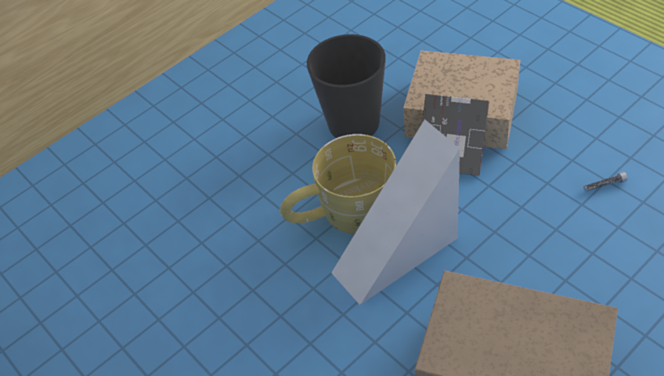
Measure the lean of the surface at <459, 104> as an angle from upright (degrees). 43°.
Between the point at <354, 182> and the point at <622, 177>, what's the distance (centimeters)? 24.5 centimetres.
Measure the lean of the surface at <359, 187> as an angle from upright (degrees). 90°.
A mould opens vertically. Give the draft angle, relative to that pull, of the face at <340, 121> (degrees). 8°.
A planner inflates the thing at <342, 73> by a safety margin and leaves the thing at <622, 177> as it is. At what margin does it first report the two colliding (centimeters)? 20.6 centimetres.
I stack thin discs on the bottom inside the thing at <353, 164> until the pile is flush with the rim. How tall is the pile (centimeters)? 5.7 centimetres.
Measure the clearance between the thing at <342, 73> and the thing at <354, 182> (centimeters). 3.8 centimetres.
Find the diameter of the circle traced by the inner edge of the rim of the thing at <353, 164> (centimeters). 7.1 centimetres.
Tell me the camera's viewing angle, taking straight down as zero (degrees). 40°.
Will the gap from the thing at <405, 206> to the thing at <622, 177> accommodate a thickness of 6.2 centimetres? Yes.
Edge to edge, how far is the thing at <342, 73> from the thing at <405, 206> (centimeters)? 9.8 centimetres.
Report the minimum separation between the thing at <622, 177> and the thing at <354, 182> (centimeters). 17.1 centimetres.
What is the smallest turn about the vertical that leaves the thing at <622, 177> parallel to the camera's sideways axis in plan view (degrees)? 16°.
